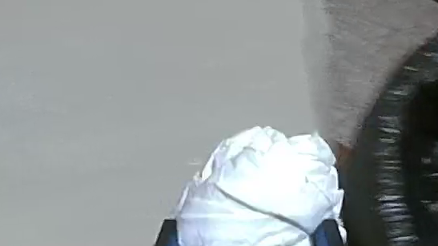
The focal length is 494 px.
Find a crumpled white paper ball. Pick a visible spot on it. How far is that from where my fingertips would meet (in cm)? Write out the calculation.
Where the fingertips would meet: at (249, 245), depth ≈ 13.1 cm
Crumpled white paper ball: at (259, 224), depth ≈ 11.1 cm
Ahead = object depth - fingertip depth = 11.1 - 13.1 = -2.0 cm
Right of the fingertips ≈ 0.3 cm
Down from the fingertips ≈ -1.0 cm
Total distance = sqrt(ahead^2 + right^2 + down^2) = sqrt((-2.0)^2 + 0.3^2 + (-1.0)^2) = 2.3 cm
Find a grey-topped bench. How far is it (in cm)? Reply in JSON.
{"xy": [53, 9], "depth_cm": 40.6}
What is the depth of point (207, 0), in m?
0.431
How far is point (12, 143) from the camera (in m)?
0.322
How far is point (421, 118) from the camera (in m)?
0.371
